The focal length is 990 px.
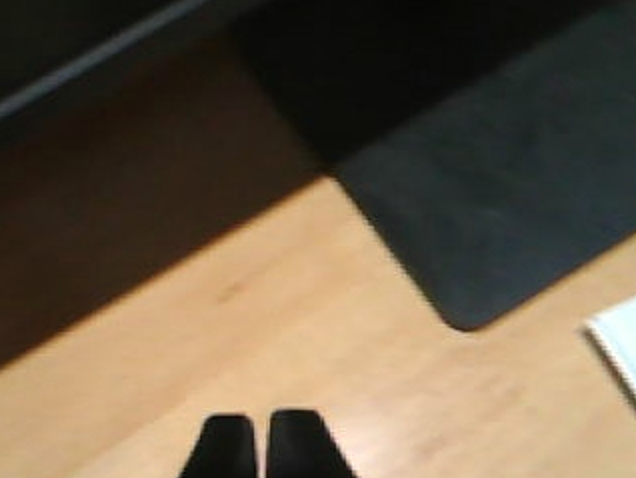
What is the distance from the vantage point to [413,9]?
42.6cm

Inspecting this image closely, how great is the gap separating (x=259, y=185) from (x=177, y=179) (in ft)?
0.116

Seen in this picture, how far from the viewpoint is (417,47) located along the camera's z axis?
41.5 centimetres

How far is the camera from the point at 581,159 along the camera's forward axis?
38.0cm

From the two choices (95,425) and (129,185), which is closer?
(95,425)

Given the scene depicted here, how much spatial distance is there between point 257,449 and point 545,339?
26.0 centimetres

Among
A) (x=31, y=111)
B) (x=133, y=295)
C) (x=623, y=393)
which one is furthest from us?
(x=133, y=295)

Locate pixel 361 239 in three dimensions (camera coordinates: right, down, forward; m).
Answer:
(0.016, 0.000, 0.380)

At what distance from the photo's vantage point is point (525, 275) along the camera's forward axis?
0.359 meters

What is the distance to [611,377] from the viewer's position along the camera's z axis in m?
0.340

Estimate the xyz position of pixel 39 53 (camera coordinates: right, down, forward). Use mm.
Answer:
(-64, -42, 224)

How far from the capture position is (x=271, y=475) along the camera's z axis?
10.7cm

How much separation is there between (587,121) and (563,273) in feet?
0.219

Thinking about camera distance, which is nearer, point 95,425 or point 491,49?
point 95,425

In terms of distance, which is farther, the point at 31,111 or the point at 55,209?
the point at 55,209

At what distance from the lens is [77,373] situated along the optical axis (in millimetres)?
370

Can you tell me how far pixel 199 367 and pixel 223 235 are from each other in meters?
0.056

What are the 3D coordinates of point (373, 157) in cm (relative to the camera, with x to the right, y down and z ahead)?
(2.1, -3.2, 39.1)

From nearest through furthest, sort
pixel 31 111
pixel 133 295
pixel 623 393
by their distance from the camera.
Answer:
pixel 31 111
pixel 623 393
pixel 133 295

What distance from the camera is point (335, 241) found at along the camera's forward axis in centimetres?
38.1

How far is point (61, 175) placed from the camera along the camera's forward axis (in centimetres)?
41.6

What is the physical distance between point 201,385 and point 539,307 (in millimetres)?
124

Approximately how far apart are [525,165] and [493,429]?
103 millimetres
